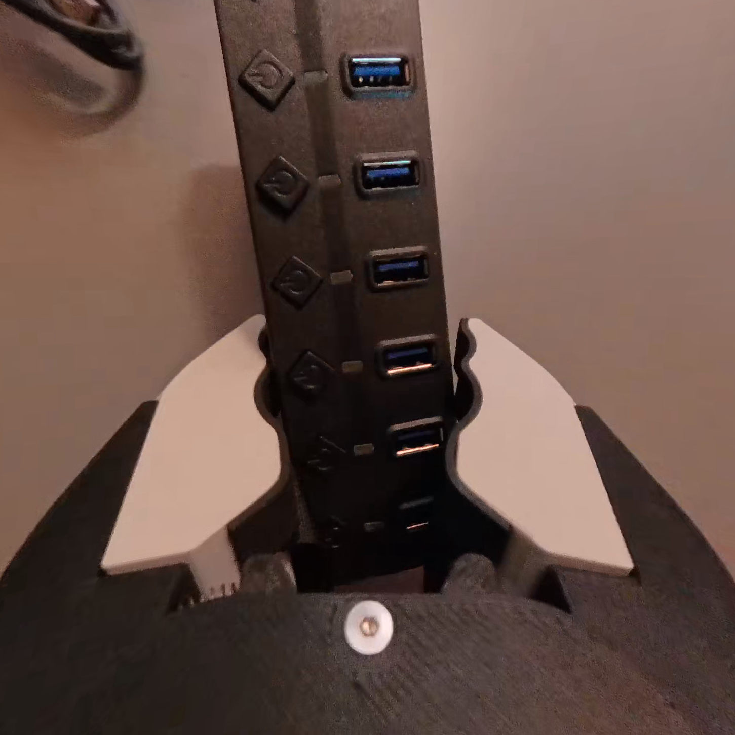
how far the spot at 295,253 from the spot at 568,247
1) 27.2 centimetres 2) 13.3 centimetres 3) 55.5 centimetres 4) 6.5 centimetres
2) 13.3 centimetres
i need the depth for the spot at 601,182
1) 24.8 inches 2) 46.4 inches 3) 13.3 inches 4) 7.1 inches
4) 7.1 inches
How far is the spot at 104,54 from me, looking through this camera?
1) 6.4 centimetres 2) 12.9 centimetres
2) 12.9 centimetres
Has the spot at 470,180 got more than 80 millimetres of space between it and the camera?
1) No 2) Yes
2) Yes
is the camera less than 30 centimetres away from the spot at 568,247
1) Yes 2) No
1) Yes
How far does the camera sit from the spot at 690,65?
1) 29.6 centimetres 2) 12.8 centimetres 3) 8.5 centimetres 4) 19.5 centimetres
4) 19.5 centimetres
